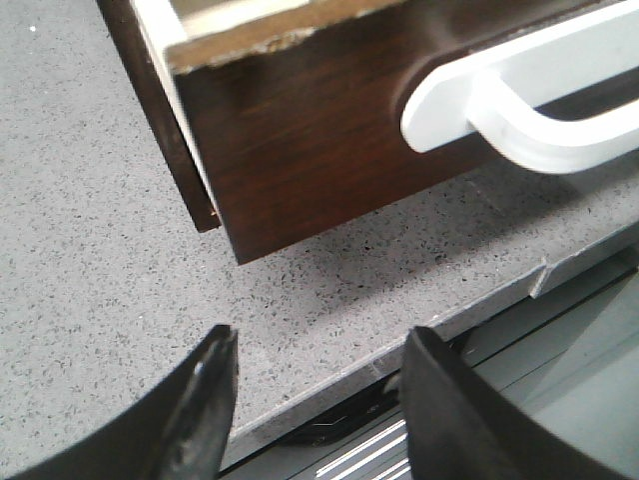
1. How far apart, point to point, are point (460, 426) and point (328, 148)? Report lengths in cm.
7.9 centimeters
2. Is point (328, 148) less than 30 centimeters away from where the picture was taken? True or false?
True
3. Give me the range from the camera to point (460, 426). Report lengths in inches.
3.1 inches
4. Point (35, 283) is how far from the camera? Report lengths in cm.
29.6 centimeters
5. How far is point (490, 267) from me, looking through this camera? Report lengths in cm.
28.6 centimeters
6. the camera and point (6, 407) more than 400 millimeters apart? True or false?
False
